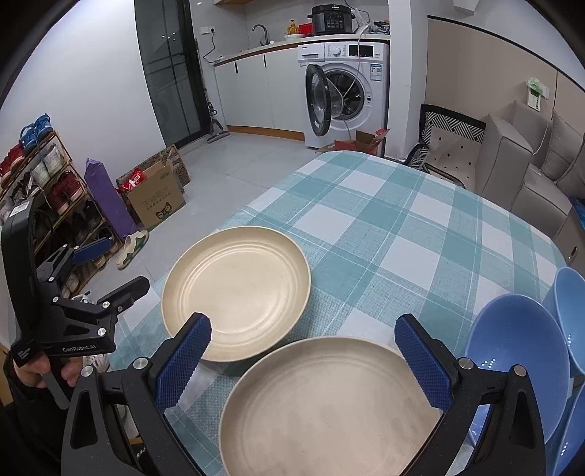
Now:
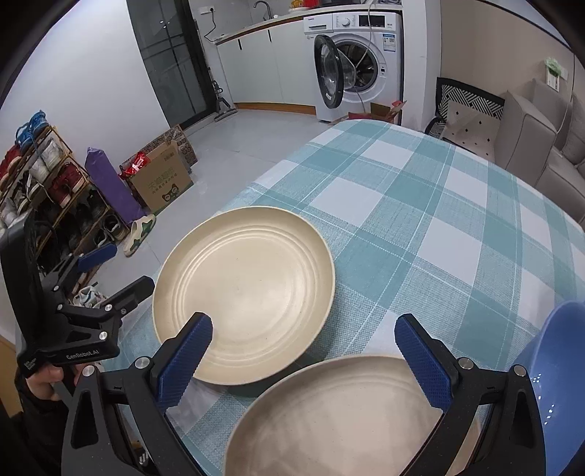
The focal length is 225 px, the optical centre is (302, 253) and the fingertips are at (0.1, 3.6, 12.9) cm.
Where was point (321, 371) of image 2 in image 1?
[300, 348]
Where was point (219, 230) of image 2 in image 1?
[218, 245]
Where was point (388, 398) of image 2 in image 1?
[357, 375]
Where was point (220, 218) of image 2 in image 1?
[219, 235]
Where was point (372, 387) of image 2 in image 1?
[343, 365]
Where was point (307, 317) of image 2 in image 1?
[288, 312]
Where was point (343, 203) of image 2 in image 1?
[321, 225]
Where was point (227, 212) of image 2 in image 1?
[225, 230]
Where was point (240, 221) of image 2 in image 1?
[235, 238]
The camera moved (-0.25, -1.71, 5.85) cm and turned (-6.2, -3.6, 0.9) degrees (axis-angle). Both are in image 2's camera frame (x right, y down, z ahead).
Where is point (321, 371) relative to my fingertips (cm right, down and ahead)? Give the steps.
Same point in image 1: (300, 348)
Lens distortion: large, but it has little effect on this depth
Without the rotation = (300, 348) rotated by (6.2, 3.6, -0.9) degrees = (315, 320)
Shift in y = 320 - 371 = -51 px
Pixels from centre = 320 - 253 = 67 px
Depth = (focal length · move down - pixels from centre · move ahead) / shift = (225 · (-1.71) - 67 · 5.85) / (-51) = (-384.75 - 391.95) / (-51) = -776.7 / (-51) = 15.2 cm
Right of the camera ≈ 1.4 cm
Down from the camera ≈ 8.8 cm
From the fingertips = (right, down, depth) - fingertips = (1.4, 8.8, 15.2) - (0.1, 3.6, 12.9) = (1.3, 5.2, 2.3) cm
Is that point where the fingertips would close? no
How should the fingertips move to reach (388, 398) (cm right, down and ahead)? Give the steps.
Same point in image 1: (357, 375)
Lens distortion: too large to triangulate
Estimated depth ≈ 13.9 cm
Right of the camera ≈ 6.7 cm
Down from the camera ≈ 11.3 cm
From the fingertips = (right, down, depth) - fingertips = (6.7, 11.3, 13.9) - (0.1, 3.6, 12.9) = (6.6, 7.7, 1.0) cm
Is that point where the fingertips would close? no
